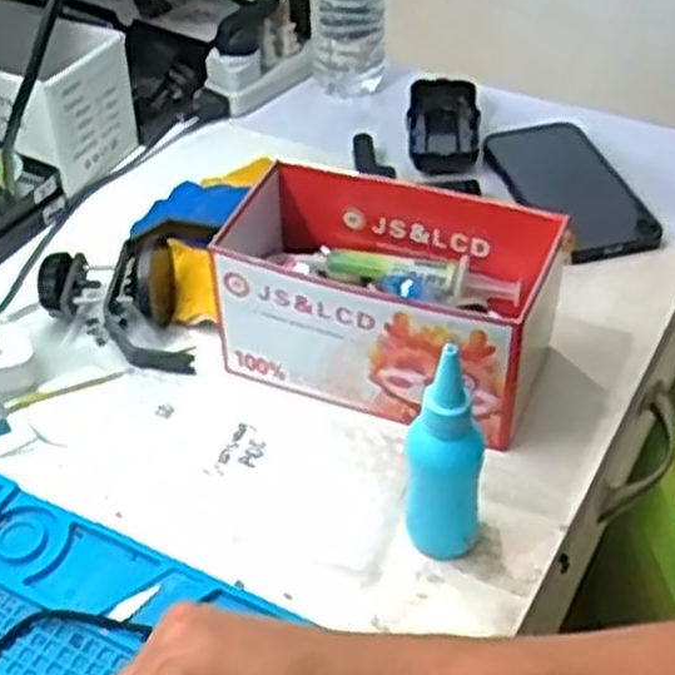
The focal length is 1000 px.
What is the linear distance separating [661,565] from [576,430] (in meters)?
0.401

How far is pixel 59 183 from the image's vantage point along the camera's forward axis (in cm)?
72.1

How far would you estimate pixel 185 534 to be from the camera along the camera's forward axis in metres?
0.504

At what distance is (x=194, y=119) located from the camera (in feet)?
2.616

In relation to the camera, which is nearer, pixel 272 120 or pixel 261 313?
pixel 261 313

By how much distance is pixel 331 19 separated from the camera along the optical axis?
82.3 cm

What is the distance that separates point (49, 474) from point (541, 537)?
259 millimetres

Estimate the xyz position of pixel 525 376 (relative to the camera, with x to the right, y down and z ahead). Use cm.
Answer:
(11.0, 2.2, 59.4)

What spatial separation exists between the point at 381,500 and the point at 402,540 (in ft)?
0.088

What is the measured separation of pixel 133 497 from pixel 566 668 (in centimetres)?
24.1

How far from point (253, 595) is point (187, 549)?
46 mm

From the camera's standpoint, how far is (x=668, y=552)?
910mm

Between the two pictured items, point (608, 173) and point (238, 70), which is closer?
point (608, 173)

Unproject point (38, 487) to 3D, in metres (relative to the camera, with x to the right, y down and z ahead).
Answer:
(-0.160, 0.080, 0.529)

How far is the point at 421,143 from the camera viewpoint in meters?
0.773

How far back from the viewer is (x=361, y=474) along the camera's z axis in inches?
20.87

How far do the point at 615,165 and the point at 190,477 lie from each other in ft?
1.395

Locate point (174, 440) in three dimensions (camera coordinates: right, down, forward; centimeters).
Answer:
(-8.8, 5.5, 53.5)

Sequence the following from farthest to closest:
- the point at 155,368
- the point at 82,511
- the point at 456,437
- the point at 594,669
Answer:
the point at 155,368 → the point at 82,511 → the point at 456,437 → the point at 594,669

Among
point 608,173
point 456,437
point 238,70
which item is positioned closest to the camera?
point 456,437

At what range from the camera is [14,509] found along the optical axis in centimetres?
51.8

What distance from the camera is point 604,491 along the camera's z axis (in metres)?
0.611

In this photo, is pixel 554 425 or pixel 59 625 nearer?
pixel 59 625
